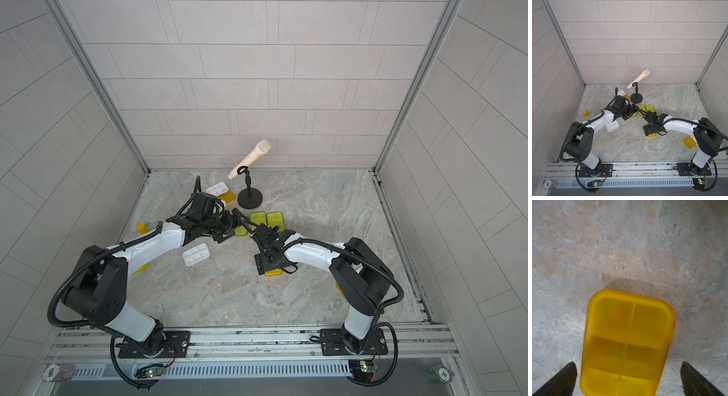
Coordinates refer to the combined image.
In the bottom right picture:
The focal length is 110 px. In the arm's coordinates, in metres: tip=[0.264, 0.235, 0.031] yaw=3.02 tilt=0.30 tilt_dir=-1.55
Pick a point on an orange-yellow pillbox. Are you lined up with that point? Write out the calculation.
Orange-yellow pillbox: pixel (627, 340)
Spot straight below the gripper: (627, 366)
Gap right in the image ≈ 0.000 m
Gap up in the image ≈ 0.023 m
Image right, in the arm's axes = (cos(yaw), sin(yaw)) = (cos(3.02), sin(3.02)) = (-0.993, 0.121)
Image up, in the arm's axes = (-sin(yaw), cos(yaw)) = (-0.121, -0.993)
Move = gap right × image right + gap up × image up = 0.000 × (-0.993, 0.121) + 0.023 × (-0.121, -0.993) = (-0.003, -0.023) m
Goal = tip + move = (0.264, 0.235) + (-0.003, -0.023) = (0.261, 0.212) m
Length of the move = √((-0.003)² + (-0.023)²) = 0.023 m
Lined up (within 0.02 m)? 0.023 ≥ 0.02, so no
